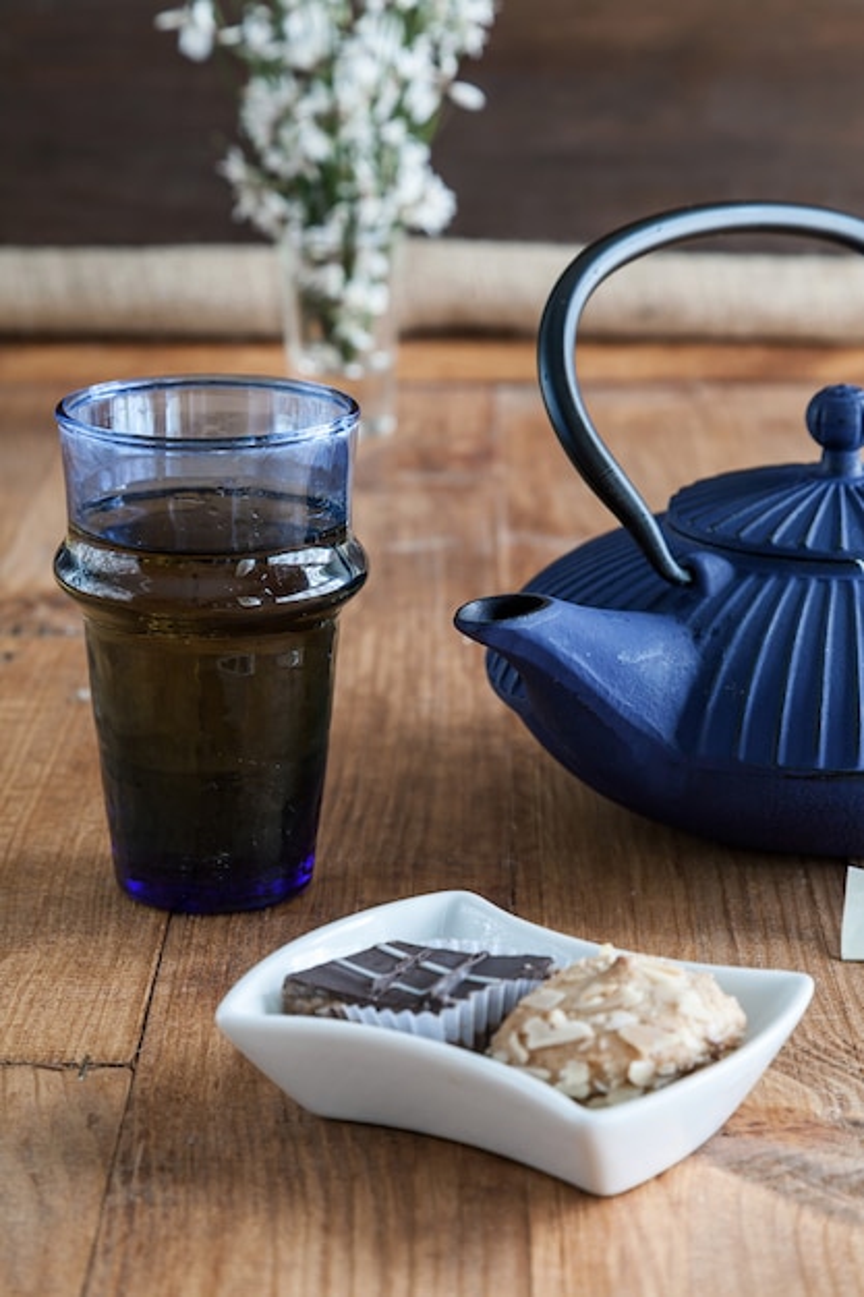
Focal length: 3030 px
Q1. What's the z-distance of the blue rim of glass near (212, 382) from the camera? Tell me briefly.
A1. Around 74.5 centimeters.

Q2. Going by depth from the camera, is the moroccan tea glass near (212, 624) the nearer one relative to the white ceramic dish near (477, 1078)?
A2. No

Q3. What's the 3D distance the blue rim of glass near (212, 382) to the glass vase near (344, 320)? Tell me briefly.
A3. About 51.4 centimeters.

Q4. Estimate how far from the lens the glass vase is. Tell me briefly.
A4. The depth is 125.3 centimeters.

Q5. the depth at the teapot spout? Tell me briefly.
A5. It's 71.0 centimeters away.

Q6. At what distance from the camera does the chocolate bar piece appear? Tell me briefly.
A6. It's about 63.1 centimeters away.

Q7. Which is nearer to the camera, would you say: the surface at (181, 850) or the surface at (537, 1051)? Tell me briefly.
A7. Pretty sure it's the surface at (537, 1051).

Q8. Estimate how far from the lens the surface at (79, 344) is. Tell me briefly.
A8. The depth is 139.8 centimeters.

